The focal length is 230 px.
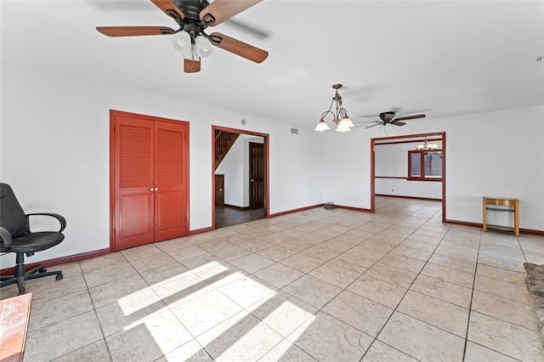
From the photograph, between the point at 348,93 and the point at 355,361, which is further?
the point at 348,93

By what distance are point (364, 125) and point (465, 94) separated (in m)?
2.58

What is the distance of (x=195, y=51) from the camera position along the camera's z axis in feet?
6.10

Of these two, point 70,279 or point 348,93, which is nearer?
point 70,279

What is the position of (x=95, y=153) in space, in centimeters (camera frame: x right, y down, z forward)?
(-255, -40, 327)

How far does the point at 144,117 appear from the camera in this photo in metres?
3.71

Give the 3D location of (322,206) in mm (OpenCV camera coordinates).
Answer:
(1679, 832, 7512)

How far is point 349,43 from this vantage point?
2.28 meters

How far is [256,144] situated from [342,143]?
274cm

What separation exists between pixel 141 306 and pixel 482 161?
6626 mm

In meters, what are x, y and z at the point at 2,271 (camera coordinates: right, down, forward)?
(-3.14, 1.05, 2.63)

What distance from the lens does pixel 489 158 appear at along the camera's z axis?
484 cm

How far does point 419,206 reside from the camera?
7.48 m

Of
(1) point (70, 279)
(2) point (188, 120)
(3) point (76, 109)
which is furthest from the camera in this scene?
(2) point (188, 120)

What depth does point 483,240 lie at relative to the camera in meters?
3.99

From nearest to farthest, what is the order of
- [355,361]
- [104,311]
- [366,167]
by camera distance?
[355,361] < [104,311] < [366,167]

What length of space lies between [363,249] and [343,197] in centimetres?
380

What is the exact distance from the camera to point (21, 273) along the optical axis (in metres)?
2.38

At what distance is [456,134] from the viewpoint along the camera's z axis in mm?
5207

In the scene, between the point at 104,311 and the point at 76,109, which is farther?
the point at 76,109

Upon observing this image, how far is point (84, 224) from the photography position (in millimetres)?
3203

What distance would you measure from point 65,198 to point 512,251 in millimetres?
6507

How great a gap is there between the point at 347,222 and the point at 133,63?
5.01m
